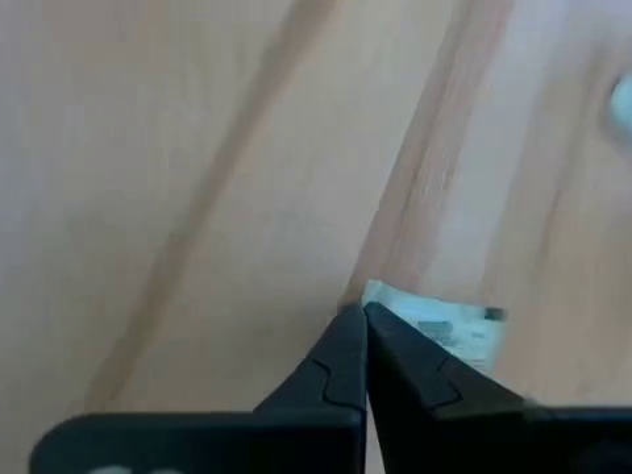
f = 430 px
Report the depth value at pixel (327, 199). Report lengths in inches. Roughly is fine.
Somewhere near 4 inches.
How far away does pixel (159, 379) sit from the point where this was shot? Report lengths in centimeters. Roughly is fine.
I'd estimate 9 centimeters.
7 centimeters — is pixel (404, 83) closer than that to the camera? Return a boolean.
false
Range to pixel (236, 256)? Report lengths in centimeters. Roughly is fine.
It's roughly 10 centimeters from the lens.
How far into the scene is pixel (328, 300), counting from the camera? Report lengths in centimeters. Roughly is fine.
Roughly 11 centimeters from the viewpoint.
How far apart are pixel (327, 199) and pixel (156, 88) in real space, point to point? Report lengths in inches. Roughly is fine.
Roughly 2 inches.
